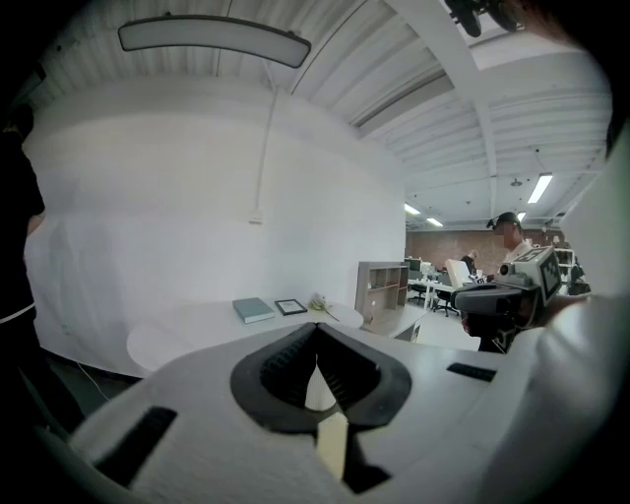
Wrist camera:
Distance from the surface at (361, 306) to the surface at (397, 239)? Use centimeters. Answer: Around 106 cm, point to point.
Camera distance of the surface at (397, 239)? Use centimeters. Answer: I'd estimate 188 cm.
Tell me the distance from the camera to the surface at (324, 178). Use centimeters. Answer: 125 cm.
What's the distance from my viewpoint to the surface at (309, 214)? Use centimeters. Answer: Maybe 119 cm.
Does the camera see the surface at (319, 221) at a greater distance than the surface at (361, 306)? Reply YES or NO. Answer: NO.
